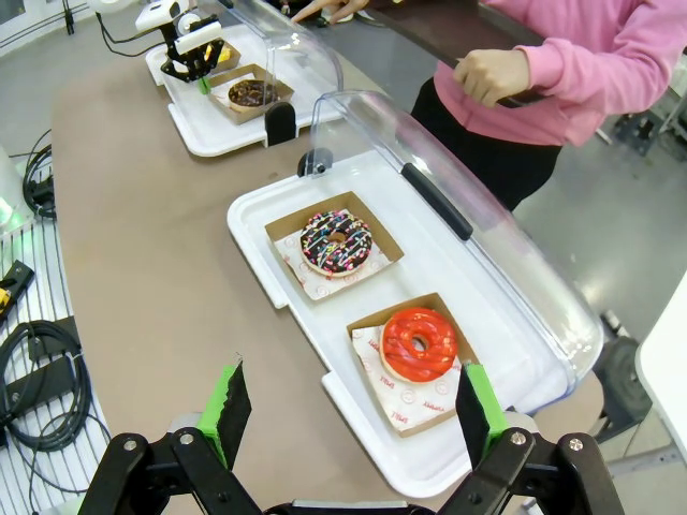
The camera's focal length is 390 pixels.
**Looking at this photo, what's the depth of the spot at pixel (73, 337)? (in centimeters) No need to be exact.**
54 centimeters

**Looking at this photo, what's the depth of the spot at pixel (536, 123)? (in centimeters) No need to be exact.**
59 centimeters

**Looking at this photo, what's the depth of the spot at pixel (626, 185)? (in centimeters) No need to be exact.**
228 centimeters

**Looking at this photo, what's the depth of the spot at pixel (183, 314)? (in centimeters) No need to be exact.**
46 centimeters

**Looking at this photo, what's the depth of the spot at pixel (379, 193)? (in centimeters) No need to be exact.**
59 centimeters

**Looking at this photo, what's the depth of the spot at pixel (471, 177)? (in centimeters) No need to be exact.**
39 centimeters

